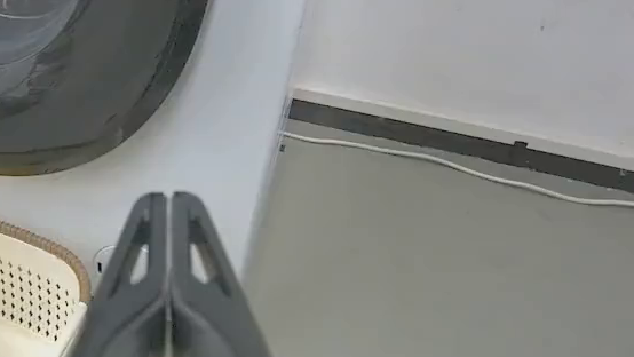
Is the surface at (x=45, y=282) in front of the surface at (x=617, y=271), as seen from the camera?
=> Yes.
Which one is deeper in the image, the surface at (x=512, y=215) or the surface at (x=82, y=286)?
=> The surface at (x=512, y=215).
